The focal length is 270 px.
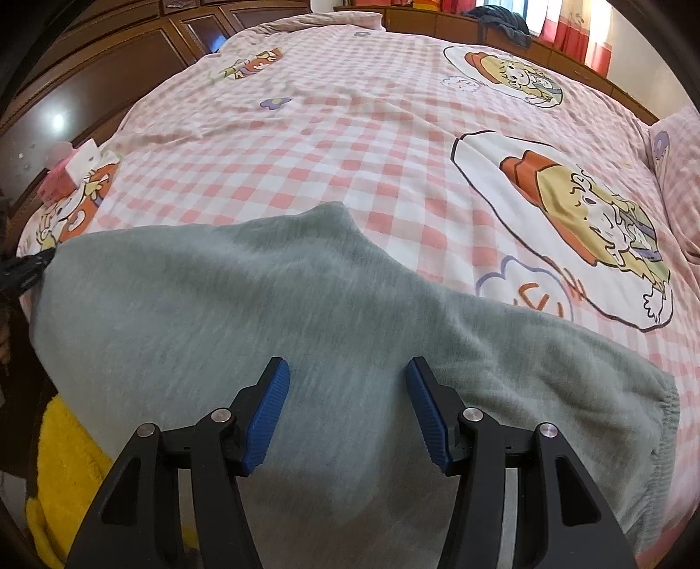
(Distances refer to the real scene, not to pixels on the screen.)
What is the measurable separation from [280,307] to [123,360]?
11.1cm

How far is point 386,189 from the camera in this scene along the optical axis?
0.643ft

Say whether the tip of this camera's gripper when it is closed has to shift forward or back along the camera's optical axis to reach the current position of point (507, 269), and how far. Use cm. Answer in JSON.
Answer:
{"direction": "forward", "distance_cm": 2.4}

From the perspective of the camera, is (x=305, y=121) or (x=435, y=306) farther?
(x=305, y=121)

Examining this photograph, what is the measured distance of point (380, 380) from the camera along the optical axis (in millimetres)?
110

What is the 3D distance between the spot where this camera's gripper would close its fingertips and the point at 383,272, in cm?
4.9

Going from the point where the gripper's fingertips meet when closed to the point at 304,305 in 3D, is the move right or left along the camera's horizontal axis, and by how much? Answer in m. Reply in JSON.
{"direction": "left", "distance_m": 0.023}

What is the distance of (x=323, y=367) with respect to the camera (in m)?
0.115

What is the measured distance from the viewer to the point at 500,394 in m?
0.100

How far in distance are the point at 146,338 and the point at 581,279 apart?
30.0 cm

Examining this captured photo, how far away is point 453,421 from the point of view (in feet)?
0.240

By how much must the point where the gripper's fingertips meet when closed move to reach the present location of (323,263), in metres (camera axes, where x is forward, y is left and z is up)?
(0.006, 0.014, 0.052)

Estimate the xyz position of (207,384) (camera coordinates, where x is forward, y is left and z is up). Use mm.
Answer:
(113, 70, -44)

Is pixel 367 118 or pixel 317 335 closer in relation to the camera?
pixel 317 335

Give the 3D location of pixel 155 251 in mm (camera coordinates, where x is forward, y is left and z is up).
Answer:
(144, 130, 29)

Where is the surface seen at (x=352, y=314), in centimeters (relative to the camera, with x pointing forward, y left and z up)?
(12.2, -0.1, -0.9)

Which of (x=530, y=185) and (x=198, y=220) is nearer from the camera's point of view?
(x=198, y=220)

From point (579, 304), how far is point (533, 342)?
3.16 inches

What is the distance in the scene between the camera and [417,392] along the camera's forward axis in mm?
96

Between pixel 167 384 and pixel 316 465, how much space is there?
87 millimetres

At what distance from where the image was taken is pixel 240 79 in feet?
1.446

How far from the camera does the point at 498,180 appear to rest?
212 mm

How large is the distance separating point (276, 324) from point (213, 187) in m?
0.167

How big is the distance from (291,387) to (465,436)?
0.245ft

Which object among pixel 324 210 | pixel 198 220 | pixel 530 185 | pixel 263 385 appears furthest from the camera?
pixel 530 185

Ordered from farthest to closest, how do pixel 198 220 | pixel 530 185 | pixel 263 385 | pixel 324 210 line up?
pixel 530 185 > pixel 198 220 > pixel 324 210 > pixel 263 385

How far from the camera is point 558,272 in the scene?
153 millimetres
